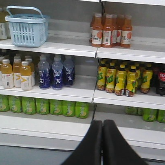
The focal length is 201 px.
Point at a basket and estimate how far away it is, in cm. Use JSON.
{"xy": [26, 29], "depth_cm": 109.2}
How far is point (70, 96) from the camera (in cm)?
128.2
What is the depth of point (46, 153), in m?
1.36
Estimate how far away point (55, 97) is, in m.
1.29
